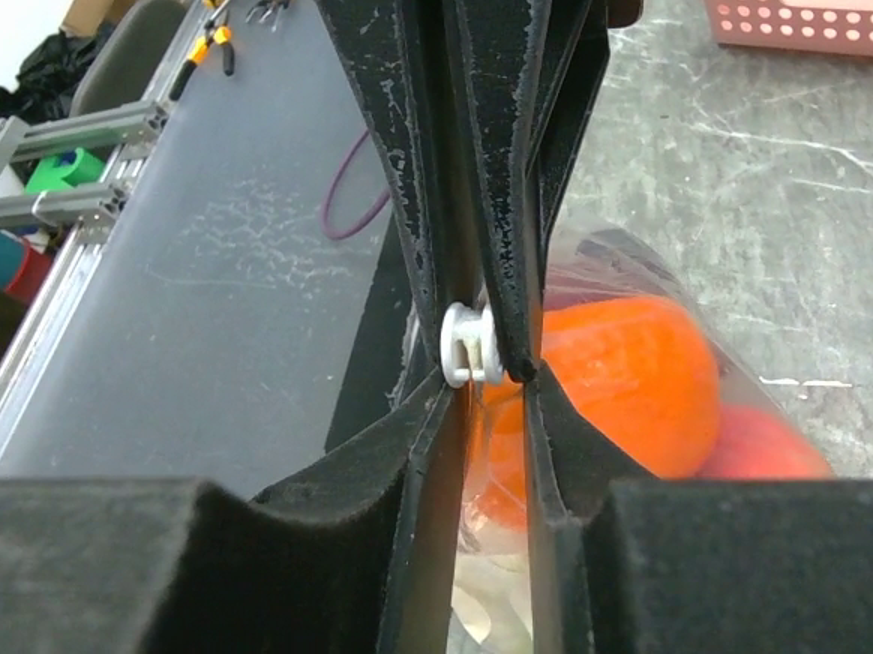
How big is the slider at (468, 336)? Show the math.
True size: about 1.4 cm
Edges: (465, 306), (473, 381)
Size in pixels = sqrt((473 - 465)^2 + (381 - 306)^2) = 75 px
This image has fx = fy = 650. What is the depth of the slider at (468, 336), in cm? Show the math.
Distance from the camera = focal length * true size / size in pixels = 650 * 1.4 / 75 = 12.1 cm
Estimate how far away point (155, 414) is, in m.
0.558
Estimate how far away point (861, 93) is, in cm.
44.0
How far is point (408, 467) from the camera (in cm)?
8.5
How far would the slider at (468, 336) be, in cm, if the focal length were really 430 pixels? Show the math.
Distance from the camera = focal length * true size / size in pixels = 430 * 1.4 / 75 = 8.0 cm
